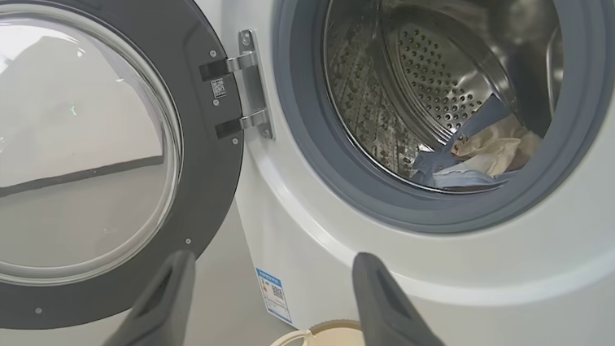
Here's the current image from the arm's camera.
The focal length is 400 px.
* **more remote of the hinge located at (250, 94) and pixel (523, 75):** pixel (523, 75)
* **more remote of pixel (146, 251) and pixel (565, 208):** pixel (146, 251)
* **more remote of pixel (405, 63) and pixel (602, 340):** pixel (405, 63)
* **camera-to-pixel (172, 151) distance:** 48.1 centimetres
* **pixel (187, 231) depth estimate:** 52.2 centimetres
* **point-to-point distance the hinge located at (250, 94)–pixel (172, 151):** 13.0 centimetres
